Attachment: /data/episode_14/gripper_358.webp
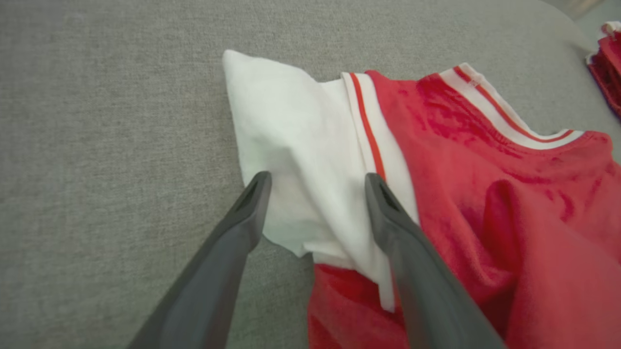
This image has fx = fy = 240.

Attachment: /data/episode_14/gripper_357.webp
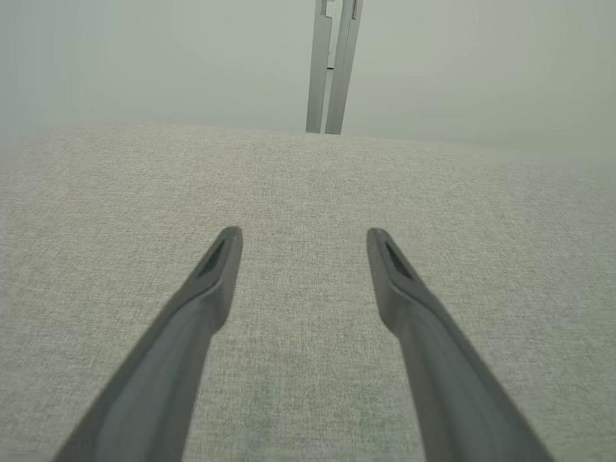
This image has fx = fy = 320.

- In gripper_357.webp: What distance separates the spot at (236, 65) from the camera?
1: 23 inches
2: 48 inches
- 1
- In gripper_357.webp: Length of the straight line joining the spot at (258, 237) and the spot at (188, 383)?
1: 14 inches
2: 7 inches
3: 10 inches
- 2
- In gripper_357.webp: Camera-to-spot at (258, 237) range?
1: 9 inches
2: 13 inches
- 1
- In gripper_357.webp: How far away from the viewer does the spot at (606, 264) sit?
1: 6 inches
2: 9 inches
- 2
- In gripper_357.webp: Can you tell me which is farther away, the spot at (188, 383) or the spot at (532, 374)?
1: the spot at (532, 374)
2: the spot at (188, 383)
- 1
